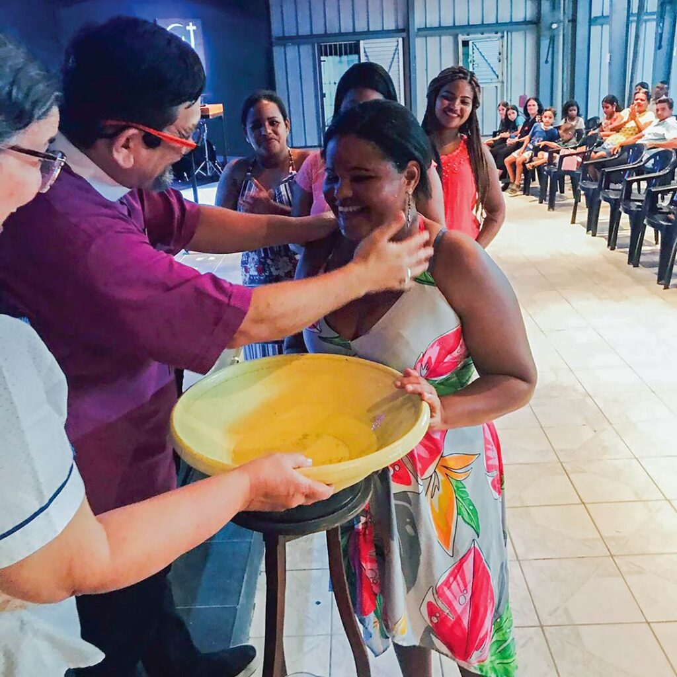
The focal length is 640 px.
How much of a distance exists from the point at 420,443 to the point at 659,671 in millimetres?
1091

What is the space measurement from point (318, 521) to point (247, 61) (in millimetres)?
11796

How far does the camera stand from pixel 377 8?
1148cm

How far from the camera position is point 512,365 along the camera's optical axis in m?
1.25

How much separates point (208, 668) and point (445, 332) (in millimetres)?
1101

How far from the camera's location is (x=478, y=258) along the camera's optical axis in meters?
1.22

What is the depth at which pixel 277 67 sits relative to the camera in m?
11.6

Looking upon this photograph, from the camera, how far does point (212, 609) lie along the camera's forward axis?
6.52 feet

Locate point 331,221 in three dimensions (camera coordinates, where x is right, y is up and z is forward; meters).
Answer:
(-0.02, 0.28, 1.54)

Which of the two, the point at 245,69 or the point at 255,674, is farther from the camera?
the point at 245,69

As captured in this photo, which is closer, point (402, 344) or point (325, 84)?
point (402, 344)

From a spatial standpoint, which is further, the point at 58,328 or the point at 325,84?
the point at 325,84

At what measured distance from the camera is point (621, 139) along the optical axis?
25.6ft

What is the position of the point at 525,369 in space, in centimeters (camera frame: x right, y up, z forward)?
(36, -6, 126)

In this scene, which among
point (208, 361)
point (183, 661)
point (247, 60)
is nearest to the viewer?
point (208, 361)

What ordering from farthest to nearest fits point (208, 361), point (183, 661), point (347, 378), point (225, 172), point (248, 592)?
point (225, 172) → point (248, 592) → point (183, 661) → point (347, 378) → point (208, 361)

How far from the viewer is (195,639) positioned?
1.89 m

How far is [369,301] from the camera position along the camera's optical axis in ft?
4.35

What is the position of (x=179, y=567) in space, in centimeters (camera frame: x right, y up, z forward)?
(-54, -78, 220)

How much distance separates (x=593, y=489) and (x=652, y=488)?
225 millimetres

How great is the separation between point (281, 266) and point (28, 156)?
1783 millimetres

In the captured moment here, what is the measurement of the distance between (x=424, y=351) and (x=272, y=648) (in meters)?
0.69

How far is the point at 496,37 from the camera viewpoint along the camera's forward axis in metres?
11.6
